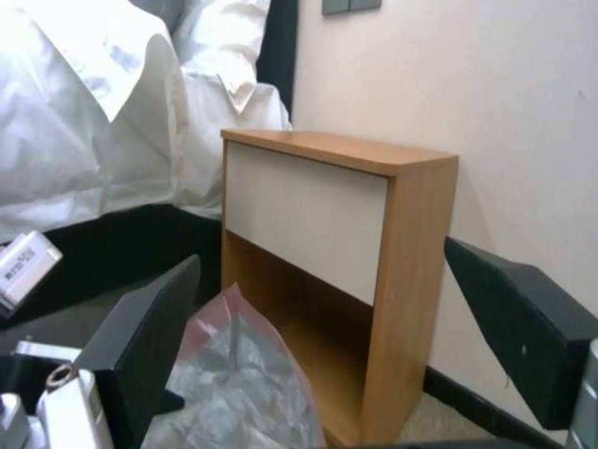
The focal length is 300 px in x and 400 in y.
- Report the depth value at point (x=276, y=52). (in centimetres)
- Depth: 87.8 cm.
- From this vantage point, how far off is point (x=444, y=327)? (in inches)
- Somewhere near 28.2 in.
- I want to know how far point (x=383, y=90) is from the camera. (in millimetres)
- Roughly 742 mm.
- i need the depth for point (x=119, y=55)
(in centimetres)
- 41.8 cm, roughly.
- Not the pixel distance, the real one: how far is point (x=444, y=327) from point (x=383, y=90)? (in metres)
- It comes to 0.452 m.
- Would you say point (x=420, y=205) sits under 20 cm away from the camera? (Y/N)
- N
